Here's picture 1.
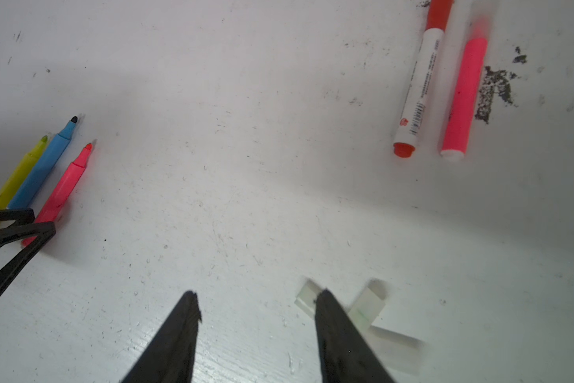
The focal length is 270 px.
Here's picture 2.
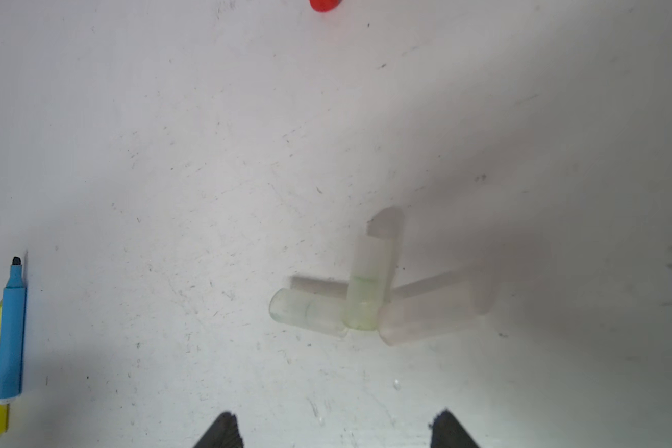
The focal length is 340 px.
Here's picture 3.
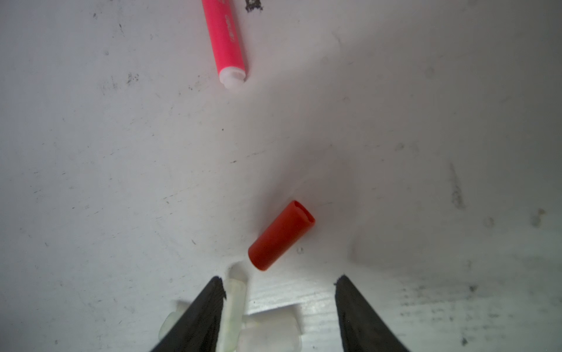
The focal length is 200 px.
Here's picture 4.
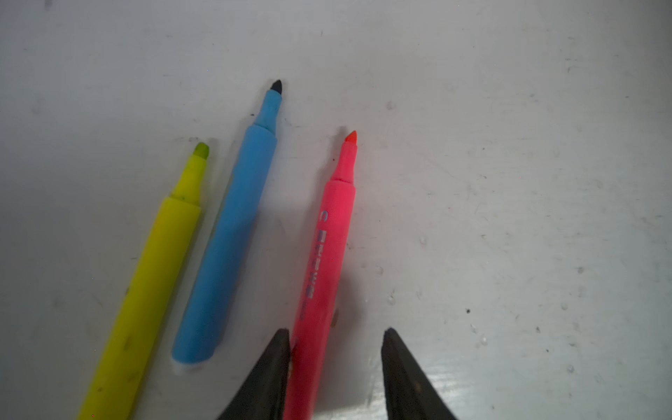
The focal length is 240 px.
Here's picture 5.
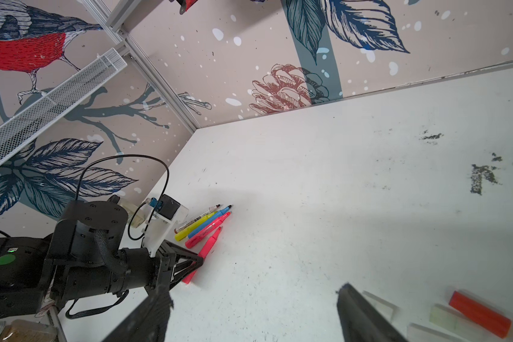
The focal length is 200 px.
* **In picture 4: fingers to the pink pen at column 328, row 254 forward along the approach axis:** 0.023 m.
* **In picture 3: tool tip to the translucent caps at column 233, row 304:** 0.049 m.
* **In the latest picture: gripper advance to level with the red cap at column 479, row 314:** 0.052 m.
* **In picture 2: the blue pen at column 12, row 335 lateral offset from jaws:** 0.288 m to the left.
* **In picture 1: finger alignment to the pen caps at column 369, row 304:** 0.086 m to the right, then 0.098 m down.
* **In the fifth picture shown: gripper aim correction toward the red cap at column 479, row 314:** 0.212 m to the right, then 0.105 m down.
